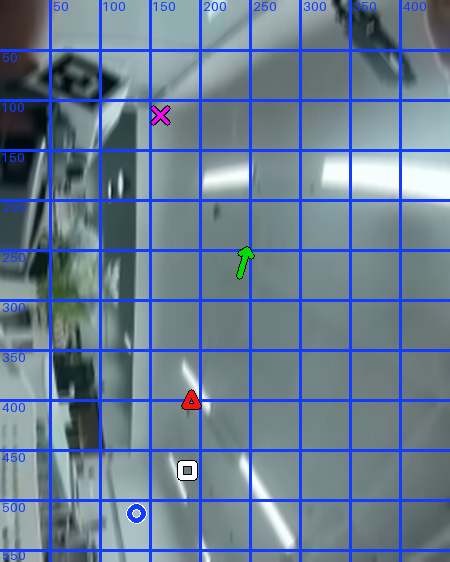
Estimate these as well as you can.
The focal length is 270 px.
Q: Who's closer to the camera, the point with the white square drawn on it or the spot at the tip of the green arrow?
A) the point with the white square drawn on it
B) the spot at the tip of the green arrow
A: B
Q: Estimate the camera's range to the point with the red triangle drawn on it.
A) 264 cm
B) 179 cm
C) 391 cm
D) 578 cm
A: D
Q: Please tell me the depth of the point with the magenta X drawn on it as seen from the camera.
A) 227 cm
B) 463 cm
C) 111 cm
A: B
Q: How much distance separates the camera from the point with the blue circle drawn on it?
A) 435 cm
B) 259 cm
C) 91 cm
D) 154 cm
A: A
